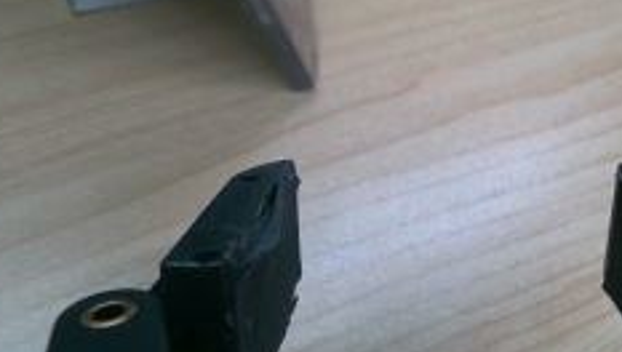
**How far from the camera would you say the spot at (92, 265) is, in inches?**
About 5.3 inches.

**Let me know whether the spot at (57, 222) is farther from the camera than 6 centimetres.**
yes

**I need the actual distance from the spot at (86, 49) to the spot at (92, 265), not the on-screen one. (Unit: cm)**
6.7 centimetres

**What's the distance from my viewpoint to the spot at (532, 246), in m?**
Around 0.142 metres.

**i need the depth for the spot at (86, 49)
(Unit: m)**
It's 0.171 metres away.

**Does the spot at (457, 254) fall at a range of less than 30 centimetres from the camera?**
yes

